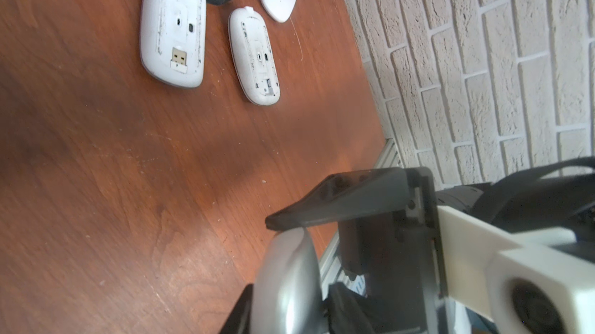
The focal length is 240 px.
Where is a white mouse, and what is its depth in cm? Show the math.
Location: (249, 38)
Endpoints: (233, 61), (272, 52)
Size in pixels = sqrt((272 - 233)^2 + (61 - 52)^2) = 40 px
Physical size: about 5.2 cm
Depth = focal length * physical size / size in pixels = 240 * 5.2 / 40 = 31.2 cm
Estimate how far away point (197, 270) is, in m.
0.237
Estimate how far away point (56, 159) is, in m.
0.170
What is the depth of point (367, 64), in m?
0.649
